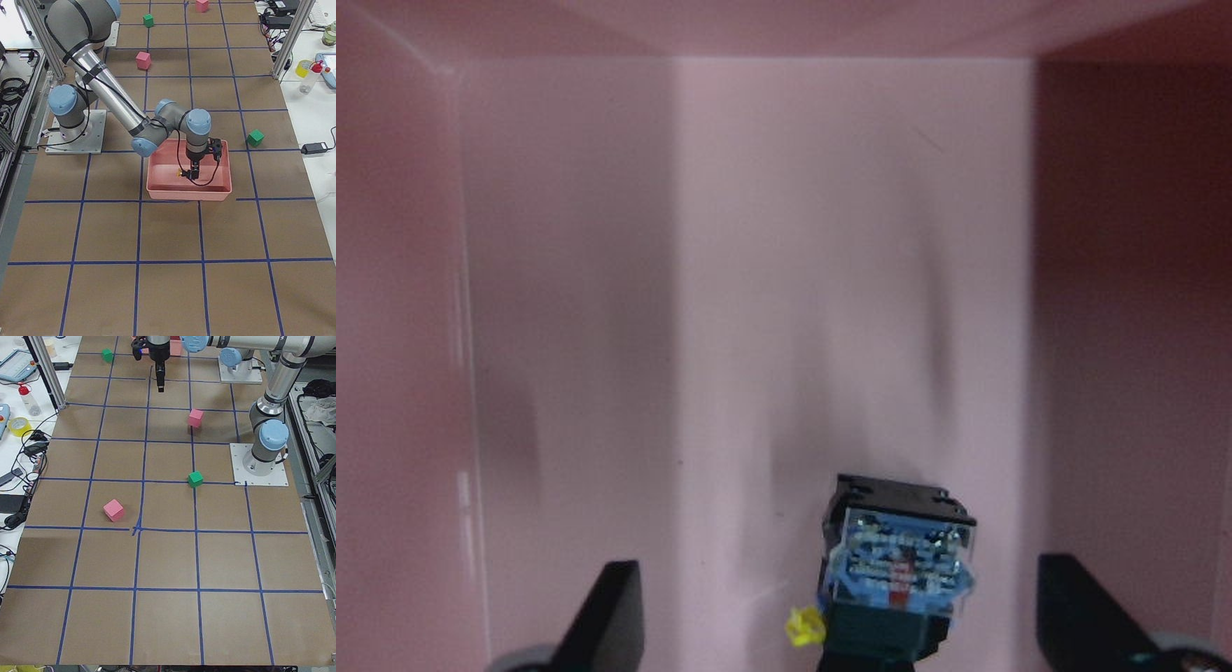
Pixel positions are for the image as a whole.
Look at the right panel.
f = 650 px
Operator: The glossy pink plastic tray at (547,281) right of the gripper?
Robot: no
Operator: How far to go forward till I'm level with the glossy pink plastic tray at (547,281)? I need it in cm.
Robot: 2.5 centimeters
